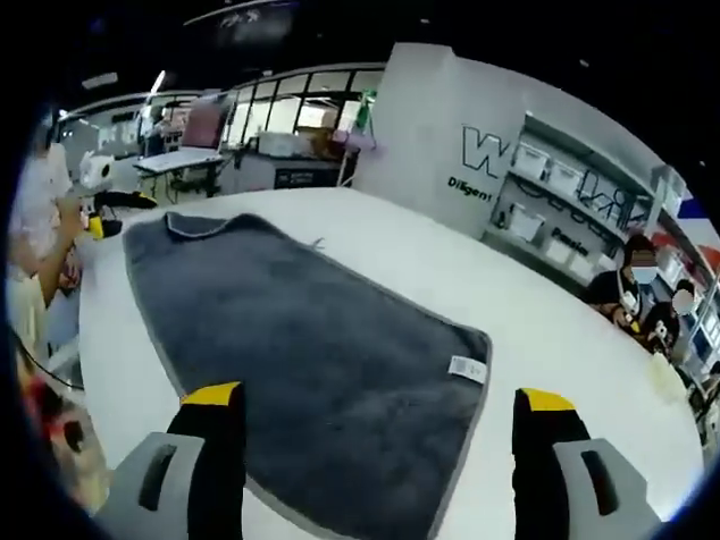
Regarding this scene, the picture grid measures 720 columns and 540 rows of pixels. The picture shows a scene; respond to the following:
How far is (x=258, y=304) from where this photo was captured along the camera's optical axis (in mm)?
295

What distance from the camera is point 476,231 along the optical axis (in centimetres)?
239.9

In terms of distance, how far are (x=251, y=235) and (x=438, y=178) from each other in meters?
2.463

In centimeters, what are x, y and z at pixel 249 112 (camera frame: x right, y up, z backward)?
(-257.7, 360.7, -421.5)

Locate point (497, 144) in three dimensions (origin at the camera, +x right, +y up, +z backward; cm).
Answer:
(142.7, 135.8, -199.3)

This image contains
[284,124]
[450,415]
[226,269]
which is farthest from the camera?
[284,124]

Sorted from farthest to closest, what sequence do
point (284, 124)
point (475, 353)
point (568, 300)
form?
point (284, 124), point (568, 300), point (475, 353)

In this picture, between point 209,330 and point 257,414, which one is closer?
point 257,414

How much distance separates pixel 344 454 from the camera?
0.157 m

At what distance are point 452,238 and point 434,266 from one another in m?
0.334

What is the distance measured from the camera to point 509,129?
1.860 metres

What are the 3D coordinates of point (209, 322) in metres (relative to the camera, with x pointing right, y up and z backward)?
(-0.181, -0.060, -0.243)

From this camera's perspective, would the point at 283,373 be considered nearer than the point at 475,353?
Yes

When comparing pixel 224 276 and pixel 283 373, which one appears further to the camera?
pixel 224 276

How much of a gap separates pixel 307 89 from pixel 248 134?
5.909ft

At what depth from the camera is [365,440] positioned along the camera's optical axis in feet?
0.562

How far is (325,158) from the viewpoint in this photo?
2629 mm

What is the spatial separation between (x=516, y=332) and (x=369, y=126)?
98.08 inches

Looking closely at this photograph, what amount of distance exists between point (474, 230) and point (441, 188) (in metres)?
0.594

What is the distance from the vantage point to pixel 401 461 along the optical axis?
0.157 m

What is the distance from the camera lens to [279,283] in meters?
0.348

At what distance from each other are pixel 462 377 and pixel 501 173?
100.08 inches

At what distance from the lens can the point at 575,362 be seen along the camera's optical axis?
0.322 m
